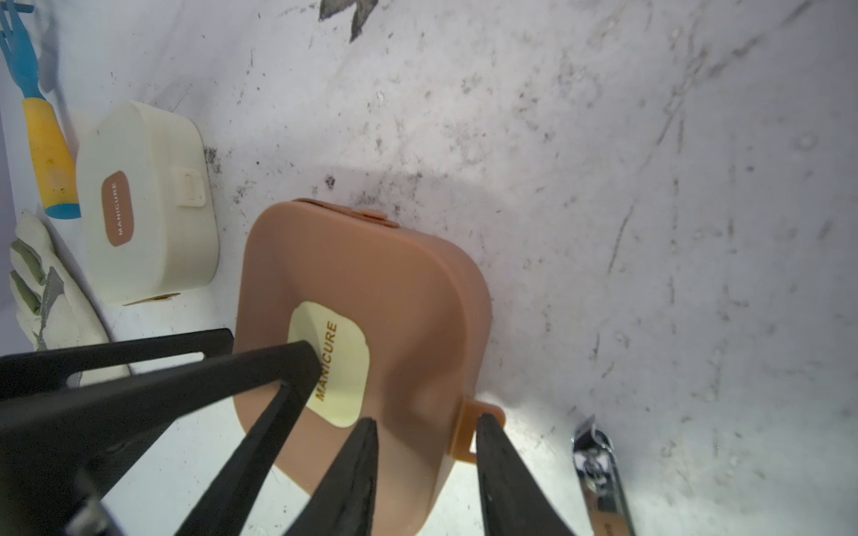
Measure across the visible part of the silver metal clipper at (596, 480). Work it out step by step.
Actual span ≈ 1.2 cm
Edges: (580, 485), (619, 475)
Span in pixels = √((619 − 580)² + (485 − 475)²) = 40 px
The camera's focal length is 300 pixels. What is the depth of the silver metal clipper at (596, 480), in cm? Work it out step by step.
Depth = focal length × actual span ÷ span in pixels = 300 × 1.2 ÷ 40 = 9.0 cm
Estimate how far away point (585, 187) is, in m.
0.10
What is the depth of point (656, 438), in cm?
9.3
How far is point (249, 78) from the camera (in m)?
0.16
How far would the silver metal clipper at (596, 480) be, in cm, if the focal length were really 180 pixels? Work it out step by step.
Depth = focal length × actual span ÷ span in pixels = 180 × 1.2 ÷ 40 = 5.4 cm
